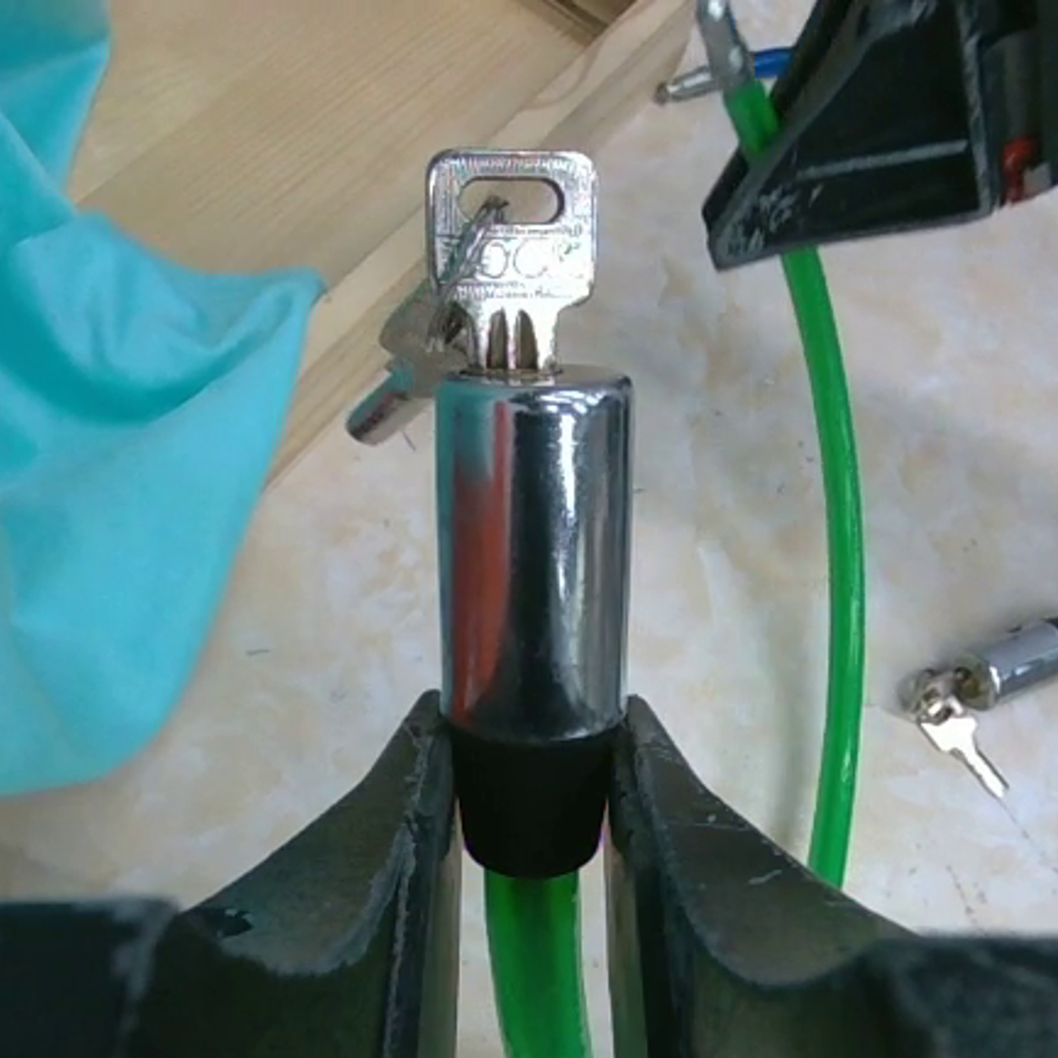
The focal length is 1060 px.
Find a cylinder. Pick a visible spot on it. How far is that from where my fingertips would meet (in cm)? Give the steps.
Where the fingertips would meet: at (537, 724), depth ≈ 14.9 cm
Cylinder: at (531, 433), depth ≈ 10.7 cm
Forward = object depth − fingertip depth = 10.7 − 14.9 = -4.2 cm
Right of the fingertips ≈ -0.1 cm
Down from the fingertips ≈ -3.5 cm
Total distance = √(forward² + right² + down²) = √((-4.2)² + (-0.1)² + (-3.5)²) = 5.5 cm
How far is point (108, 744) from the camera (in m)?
0.28
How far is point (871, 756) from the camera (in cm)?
39.1
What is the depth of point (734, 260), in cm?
32.8
